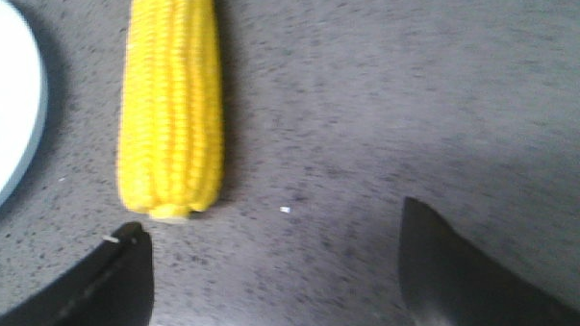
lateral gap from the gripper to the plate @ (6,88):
Left 167 millimeters
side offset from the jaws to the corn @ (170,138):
Left 51 millimeters
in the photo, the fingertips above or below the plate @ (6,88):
Below
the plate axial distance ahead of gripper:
186 millimeters
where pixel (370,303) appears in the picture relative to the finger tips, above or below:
Below
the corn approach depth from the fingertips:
110 millimeters
